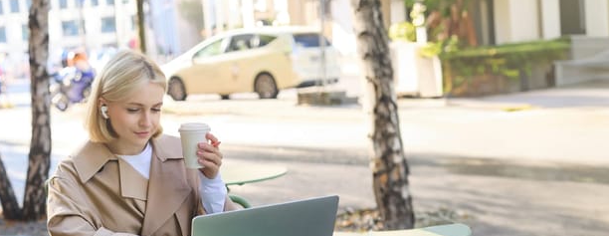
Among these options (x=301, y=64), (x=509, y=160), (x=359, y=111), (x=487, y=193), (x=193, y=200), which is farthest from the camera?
(x=301, y=64)

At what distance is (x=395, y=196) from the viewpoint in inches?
303

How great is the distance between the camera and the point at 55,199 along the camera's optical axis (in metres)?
3.40

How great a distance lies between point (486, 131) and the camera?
46.8 ft

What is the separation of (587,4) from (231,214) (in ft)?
71.5

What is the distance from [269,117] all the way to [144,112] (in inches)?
630

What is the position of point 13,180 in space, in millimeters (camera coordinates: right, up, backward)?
(-2920, -628, -12319)

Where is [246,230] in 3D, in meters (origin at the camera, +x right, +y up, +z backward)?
(-0.14, -0.27, -2.94)

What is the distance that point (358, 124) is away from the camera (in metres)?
16.5

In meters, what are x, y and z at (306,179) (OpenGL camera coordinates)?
(0.02, -0.54, -10.78)

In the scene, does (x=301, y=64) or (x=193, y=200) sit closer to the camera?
(x=193, y=200)

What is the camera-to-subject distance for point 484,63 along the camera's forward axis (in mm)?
20596

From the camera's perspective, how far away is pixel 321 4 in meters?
20.2

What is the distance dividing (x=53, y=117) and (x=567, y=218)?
55.2 feet

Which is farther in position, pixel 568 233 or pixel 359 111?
pixel 359 111

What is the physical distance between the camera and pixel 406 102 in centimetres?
2025

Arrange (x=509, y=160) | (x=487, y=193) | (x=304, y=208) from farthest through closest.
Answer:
(x=509, y=160)
(x=487, y=193)
(x=304, y=208)

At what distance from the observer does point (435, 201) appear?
29.5 feet

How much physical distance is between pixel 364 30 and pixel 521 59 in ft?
45.1

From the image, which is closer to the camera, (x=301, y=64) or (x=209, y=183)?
(x=209, y=183)

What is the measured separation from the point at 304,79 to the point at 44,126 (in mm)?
15197

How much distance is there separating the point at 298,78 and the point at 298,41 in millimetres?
841

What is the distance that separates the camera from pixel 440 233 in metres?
4.13
